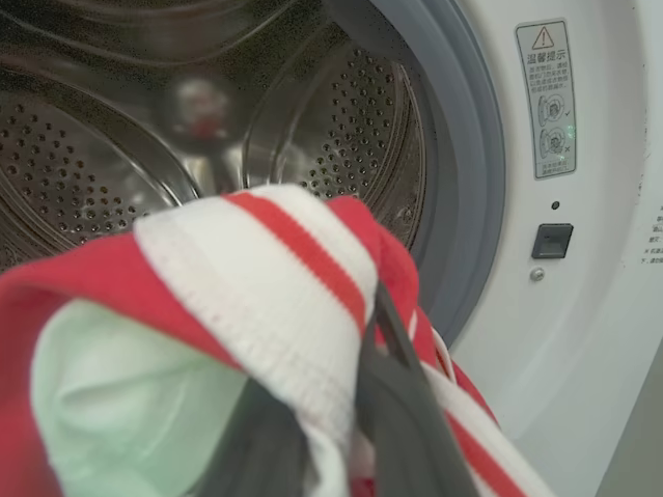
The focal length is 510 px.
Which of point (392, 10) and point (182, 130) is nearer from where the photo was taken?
point (392, 10)

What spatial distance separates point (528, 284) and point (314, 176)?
35.6 cm

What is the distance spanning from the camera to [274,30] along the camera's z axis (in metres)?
0.53

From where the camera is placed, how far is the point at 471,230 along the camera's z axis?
0.905 ft

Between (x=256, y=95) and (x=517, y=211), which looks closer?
(x=517, y=211)

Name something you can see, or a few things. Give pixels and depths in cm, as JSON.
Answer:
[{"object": "perforated steel drum", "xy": [157, 79], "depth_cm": 54.7}, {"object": "grey gasket", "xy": [456, 99], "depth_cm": 24.1}]

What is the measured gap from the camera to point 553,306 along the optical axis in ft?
1.03

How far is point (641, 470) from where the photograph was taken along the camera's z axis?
2.394 feet

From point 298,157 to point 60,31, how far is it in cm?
27.4

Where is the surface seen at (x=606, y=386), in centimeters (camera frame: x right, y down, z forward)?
(18.6, 9.4, 33.2)

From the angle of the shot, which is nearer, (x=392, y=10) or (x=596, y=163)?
(x=392, y=10)

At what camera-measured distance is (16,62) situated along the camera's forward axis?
0.52m

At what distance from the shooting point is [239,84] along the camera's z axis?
0.56 m

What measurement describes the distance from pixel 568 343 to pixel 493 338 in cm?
5.0

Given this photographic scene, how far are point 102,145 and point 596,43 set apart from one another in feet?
1.67

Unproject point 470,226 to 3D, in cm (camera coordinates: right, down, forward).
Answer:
(7.7, -1.2, 27.5)

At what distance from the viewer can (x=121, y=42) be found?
1.707ft

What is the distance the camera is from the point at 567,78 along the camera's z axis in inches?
9.81
